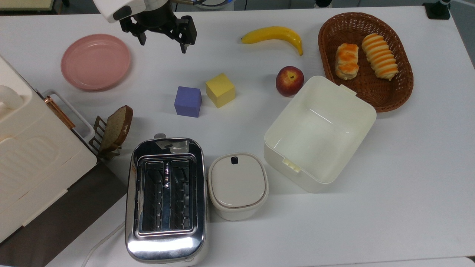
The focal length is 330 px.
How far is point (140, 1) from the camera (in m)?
0.528
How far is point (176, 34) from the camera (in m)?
0.667
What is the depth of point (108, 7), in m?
0.525
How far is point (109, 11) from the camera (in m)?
0.525
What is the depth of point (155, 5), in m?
0.551
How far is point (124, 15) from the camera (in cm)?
54.3
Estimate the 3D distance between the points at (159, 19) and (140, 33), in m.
0.097
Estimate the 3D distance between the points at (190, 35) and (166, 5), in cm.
8.5
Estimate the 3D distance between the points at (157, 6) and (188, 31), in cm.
9.7
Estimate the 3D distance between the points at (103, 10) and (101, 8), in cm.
0.6
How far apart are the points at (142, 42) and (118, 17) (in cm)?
18.1
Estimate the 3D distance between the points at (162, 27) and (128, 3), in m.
0.119
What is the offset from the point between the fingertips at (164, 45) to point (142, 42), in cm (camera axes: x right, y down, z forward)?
-4.5, -0.2, -1.0
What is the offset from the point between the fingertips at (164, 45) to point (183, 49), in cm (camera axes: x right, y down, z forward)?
4.7, 1.6, -1.9
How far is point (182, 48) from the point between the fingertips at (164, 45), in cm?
5.3
